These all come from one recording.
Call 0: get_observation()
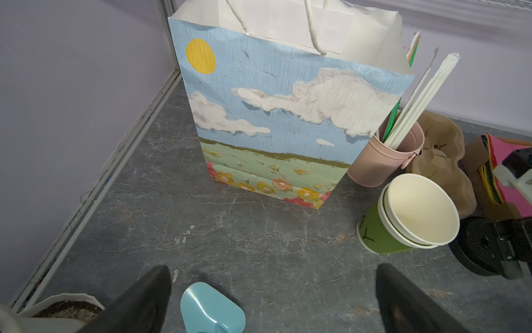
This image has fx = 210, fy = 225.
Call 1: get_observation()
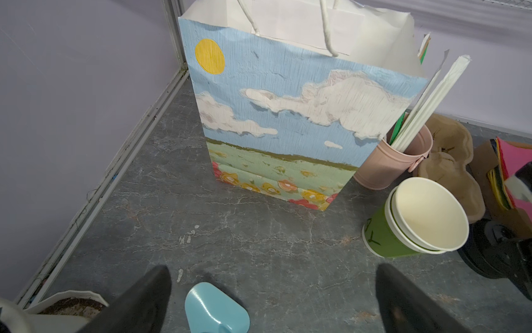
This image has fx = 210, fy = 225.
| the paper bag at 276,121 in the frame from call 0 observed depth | 9.1 inches |
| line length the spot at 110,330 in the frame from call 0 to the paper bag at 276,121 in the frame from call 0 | 7.8 inches |
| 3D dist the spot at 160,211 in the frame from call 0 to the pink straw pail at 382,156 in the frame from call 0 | 15.2 inches |
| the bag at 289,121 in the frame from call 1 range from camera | 8.9 inches |
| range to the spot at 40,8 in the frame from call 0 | 11.1 inches |
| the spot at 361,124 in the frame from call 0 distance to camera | 8.2 inches |
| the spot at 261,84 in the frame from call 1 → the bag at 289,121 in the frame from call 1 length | 1.9 inches |
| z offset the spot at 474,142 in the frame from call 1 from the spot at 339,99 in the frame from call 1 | 12.4 inches |
